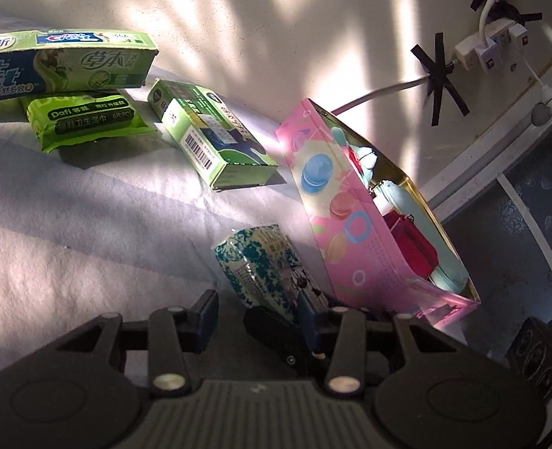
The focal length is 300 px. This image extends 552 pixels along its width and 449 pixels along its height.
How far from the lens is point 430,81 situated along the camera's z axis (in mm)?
433

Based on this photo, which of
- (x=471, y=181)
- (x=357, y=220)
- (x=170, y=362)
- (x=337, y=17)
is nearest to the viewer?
(x=170, y=362)

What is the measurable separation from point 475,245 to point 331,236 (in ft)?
1.74

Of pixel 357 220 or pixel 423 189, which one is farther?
pixel 423 189

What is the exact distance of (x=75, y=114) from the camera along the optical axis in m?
0.15

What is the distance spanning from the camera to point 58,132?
14.2 cm

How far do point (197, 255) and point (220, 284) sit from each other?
0.02 meters

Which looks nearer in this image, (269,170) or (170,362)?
(170,362)

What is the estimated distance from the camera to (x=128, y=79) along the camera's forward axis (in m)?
0.19

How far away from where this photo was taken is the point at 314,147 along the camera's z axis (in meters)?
0.34

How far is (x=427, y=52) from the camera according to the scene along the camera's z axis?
39.0 centimetres

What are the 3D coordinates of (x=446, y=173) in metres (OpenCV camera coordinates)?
(0.419, -0.123, 0.635)

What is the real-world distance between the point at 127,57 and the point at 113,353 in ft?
0.64

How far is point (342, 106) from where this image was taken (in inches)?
17.98

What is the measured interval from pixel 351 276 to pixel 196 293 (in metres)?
0.14

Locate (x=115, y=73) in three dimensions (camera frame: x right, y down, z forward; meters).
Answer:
(-0.116, -0.112, 0.176)

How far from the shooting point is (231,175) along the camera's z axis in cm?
23.4

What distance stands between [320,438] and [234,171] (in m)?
0.21

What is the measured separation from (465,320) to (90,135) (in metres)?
0.75

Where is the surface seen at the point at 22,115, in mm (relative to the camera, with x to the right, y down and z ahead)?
(-177, -79, 142)

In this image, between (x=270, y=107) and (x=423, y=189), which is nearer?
(x=270, y=107)

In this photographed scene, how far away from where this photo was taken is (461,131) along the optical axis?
553 mm

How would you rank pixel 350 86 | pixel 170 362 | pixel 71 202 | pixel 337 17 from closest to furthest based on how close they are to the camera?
pixel 170 362 < pixel 71 202 < pixel 337 17 < pixel 350 86
